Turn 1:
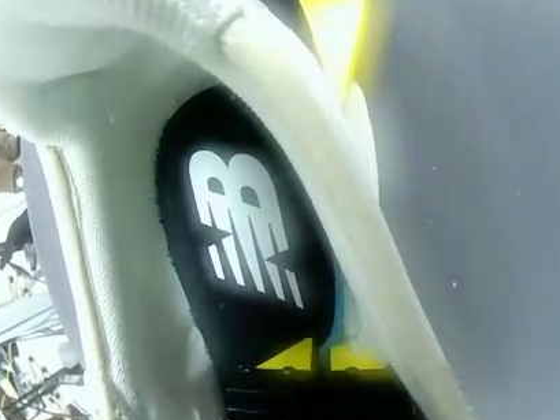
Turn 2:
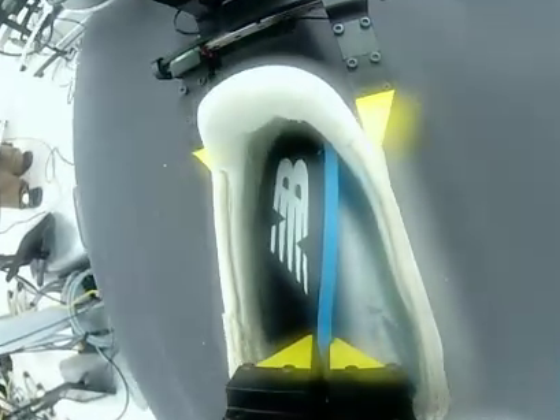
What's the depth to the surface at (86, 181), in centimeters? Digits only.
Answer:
23.3
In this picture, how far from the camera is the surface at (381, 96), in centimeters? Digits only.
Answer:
12.4
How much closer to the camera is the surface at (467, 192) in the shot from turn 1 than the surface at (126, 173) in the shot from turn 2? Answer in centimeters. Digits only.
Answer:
11.3
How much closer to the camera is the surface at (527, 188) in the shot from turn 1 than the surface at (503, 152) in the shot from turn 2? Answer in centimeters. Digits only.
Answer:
6.0
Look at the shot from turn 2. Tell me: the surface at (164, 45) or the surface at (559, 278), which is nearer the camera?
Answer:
surface at (559, 278)
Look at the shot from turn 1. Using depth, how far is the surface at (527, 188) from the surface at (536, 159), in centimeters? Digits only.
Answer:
1.6
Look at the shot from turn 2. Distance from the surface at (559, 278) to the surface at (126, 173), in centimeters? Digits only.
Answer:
36.7
